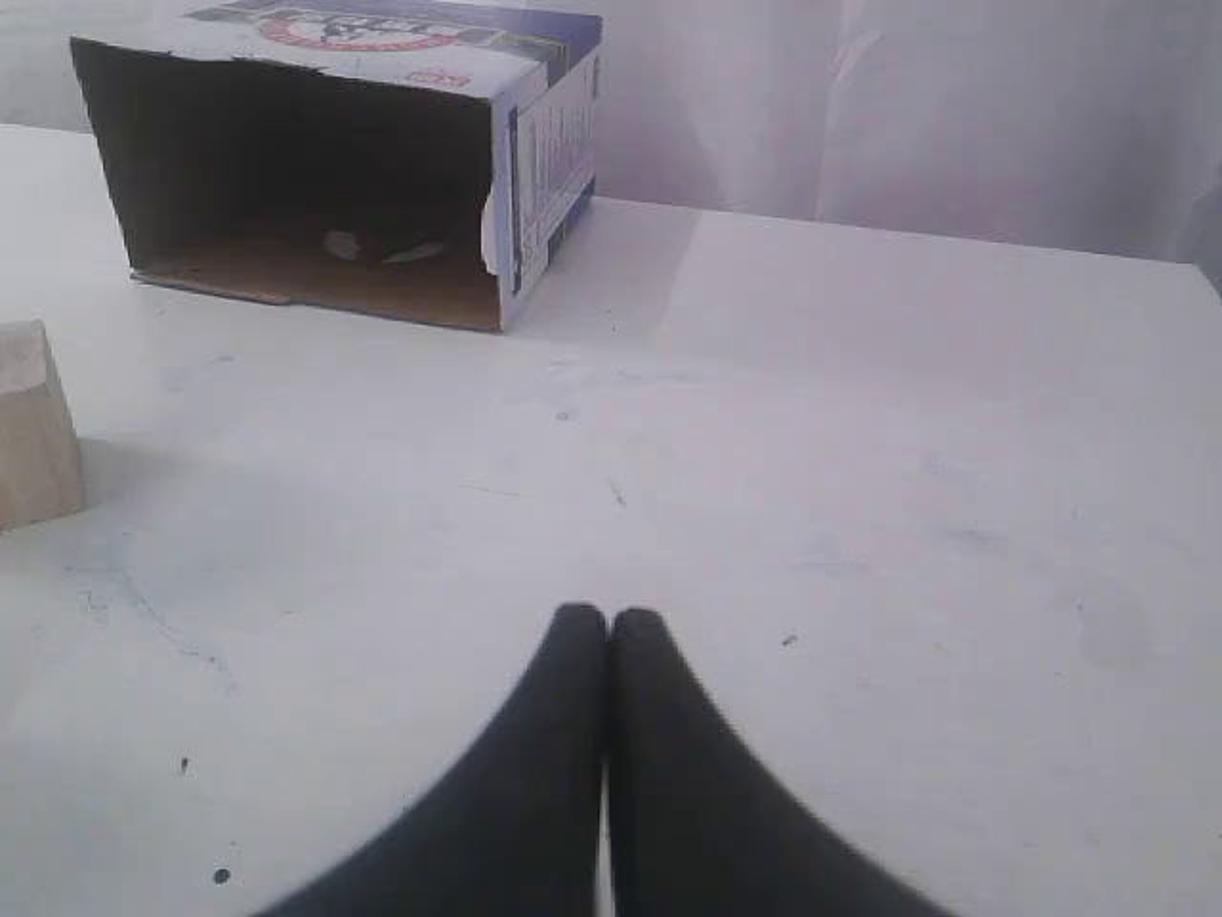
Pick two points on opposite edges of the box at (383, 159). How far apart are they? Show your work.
Physical size: about 30.8 cm
Opposite edges: (97, 140), (592, 174)
Apparent size = sqrt((592 - 97)^2 + (174 - 140)^2) = 496 px
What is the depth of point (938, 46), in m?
0.701
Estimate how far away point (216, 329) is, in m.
0.532
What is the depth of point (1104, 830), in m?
0.297
